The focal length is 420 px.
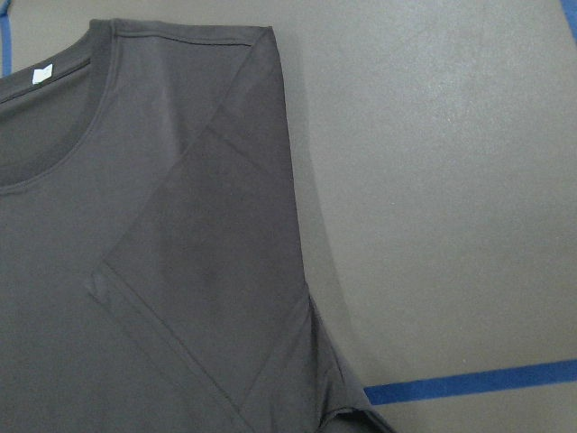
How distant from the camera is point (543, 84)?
227 millimetres

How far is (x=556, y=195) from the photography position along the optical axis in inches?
8.49

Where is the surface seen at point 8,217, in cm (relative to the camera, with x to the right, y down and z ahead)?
(-21.6, 0.2, 31.9)

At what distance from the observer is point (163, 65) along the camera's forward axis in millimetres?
301

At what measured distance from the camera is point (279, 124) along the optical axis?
0.27 meters

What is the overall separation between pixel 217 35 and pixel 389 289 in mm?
207

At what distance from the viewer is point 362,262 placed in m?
0.24

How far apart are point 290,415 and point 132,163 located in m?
0.20

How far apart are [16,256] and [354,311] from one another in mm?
253

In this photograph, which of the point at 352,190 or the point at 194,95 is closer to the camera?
the point at 352,190

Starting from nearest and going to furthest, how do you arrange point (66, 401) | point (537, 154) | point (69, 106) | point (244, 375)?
point (537, 154) → point (244, 375) → point (66, 401) → point (69, 106)

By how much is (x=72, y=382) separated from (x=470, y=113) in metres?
0.30

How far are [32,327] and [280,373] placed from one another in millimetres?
185

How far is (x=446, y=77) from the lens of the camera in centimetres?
24.2

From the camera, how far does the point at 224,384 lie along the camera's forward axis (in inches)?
9.67

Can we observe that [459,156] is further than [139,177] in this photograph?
No

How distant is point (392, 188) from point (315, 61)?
0.320ft

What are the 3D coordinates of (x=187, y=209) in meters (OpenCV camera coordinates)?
(-0.067, -0.004, 0.274)

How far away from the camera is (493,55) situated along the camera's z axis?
0.777ft

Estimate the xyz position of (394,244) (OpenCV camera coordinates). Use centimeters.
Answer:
(5.9, 1.7, 23.5)

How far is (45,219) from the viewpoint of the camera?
12.11 inches

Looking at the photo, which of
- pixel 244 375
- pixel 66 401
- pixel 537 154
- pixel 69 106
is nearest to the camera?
pixel 537 154

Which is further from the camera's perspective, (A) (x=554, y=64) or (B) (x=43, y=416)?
(B) (x=43, y=416)
